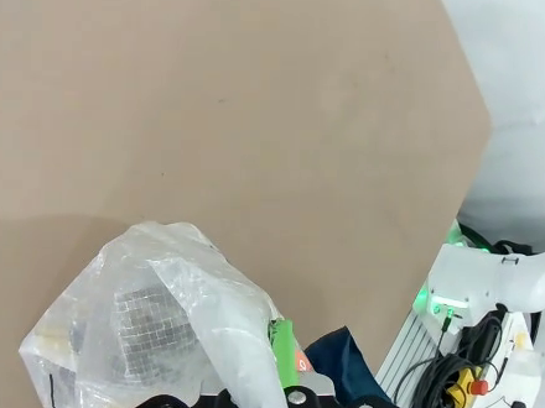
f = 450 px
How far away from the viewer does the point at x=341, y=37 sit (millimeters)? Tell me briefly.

Measured from the camera, the point at x=341, y=37 is 488 mm away.

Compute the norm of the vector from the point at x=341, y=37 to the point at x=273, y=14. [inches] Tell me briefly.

The 3D distance between the point at x=341, y=37 and the point at x=273, y=14 comes to 4.1 in.

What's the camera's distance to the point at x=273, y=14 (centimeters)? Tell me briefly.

From where the picture was taken, the point at x=273, y=14 is about 42.1 cm away.

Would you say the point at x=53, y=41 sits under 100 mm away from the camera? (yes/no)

no

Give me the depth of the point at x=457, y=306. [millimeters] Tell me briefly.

Measured from the camera, the point at x=457, y=306 is 774 mm away.

